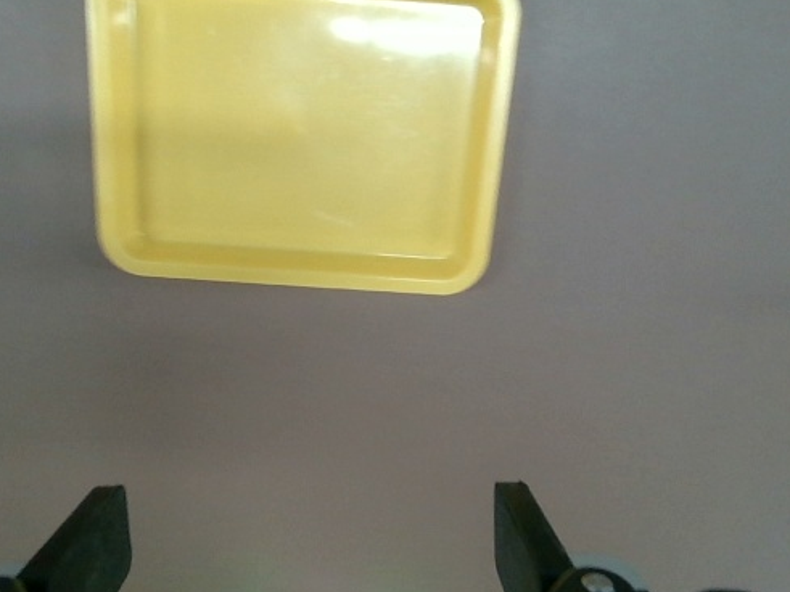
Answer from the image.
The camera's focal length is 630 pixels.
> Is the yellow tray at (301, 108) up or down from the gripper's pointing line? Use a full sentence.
For pointing at the yellow tray at (301, 108), the required vertical shift in the gripper frame is up.
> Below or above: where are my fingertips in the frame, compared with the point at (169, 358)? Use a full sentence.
The fingertips appear below the point at (169, 358) in the frame.
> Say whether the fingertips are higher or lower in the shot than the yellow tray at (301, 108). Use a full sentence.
The fingertips are lower in the shot.
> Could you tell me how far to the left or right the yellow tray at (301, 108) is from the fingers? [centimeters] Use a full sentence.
The lateral shift required before the jaws line up with the yellow tray at (301, 108) is 2.9 cm left.
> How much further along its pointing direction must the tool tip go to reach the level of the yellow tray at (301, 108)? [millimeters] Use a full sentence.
Moving straight along its axis, the tool tip reaches the level of the yellow tray at (301, 108) after 382 mm.
